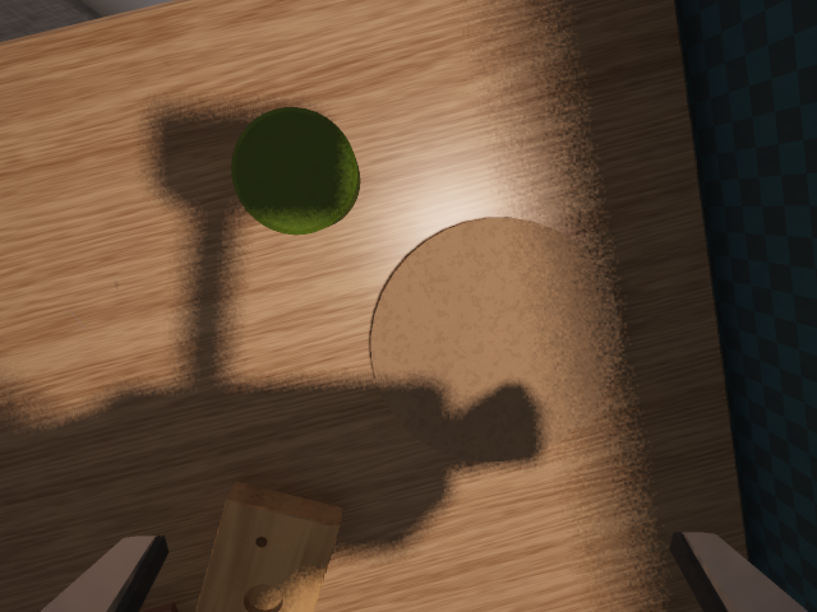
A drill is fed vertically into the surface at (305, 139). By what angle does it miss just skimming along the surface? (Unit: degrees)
90
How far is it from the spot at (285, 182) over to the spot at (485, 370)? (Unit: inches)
4.0
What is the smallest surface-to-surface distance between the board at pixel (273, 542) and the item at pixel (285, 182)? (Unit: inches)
4.0
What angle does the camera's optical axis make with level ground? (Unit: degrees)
79
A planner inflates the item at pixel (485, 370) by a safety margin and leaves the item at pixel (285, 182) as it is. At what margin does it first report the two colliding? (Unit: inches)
1.0
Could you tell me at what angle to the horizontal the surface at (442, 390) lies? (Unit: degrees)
0
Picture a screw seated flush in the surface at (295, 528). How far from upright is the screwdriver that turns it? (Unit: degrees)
0
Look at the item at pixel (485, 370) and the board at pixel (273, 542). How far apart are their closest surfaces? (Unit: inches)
1.7
